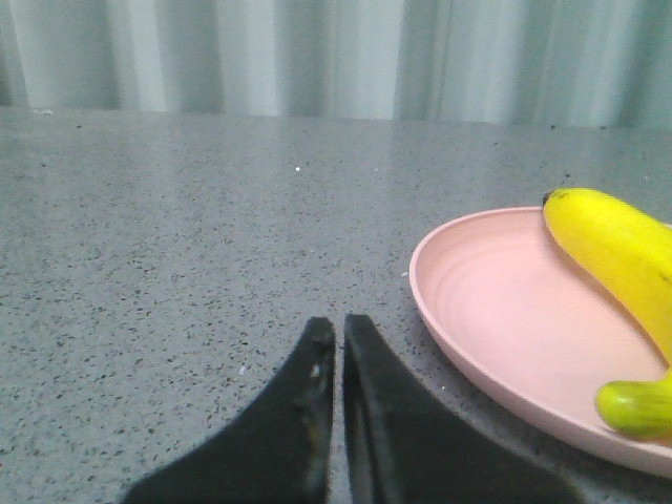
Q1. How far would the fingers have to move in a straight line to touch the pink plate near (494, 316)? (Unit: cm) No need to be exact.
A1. About 17 centimeters from the pink plate near (494, 316).

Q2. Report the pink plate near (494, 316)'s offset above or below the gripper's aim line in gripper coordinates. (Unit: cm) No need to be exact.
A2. It's 6 centimeters down.

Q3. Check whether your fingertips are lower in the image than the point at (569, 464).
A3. No.

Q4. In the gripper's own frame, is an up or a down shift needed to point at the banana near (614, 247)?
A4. Go down.

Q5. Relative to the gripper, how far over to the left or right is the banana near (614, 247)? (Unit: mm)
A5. I'd say 141 millimeters to the right.

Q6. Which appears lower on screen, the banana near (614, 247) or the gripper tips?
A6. In the photo, the gripper tips appear lower than the banana near (614, 247).

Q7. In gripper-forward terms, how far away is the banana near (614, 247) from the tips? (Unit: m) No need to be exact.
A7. 0.14 meters more.

